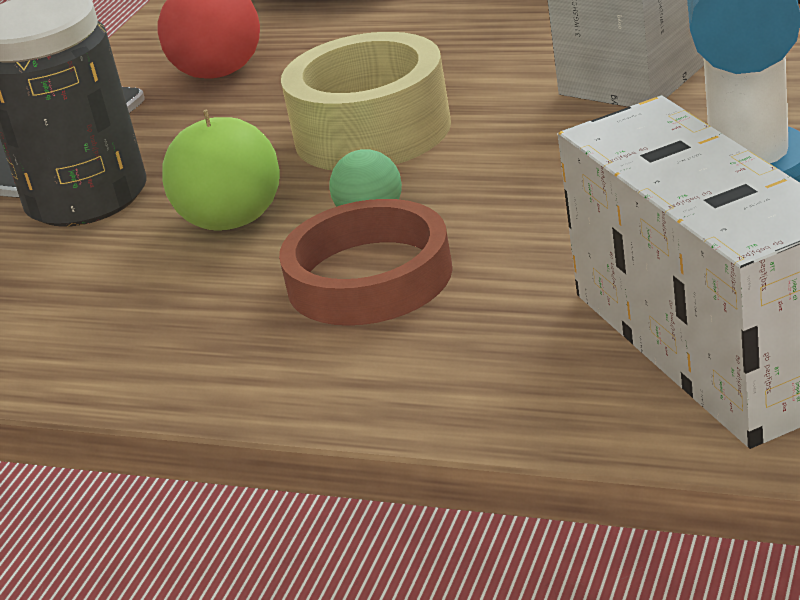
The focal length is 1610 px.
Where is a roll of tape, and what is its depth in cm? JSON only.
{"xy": [369, 115], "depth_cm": 99.8}
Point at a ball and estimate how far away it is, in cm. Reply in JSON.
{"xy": [364, 178], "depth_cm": 93.5}
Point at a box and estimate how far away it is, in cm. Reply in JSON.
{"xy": [691, 258], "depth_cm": 71.8}
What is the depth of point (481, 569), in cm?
178.1
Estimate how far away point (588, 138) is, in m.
0.796
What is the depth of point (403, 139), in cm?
101.2
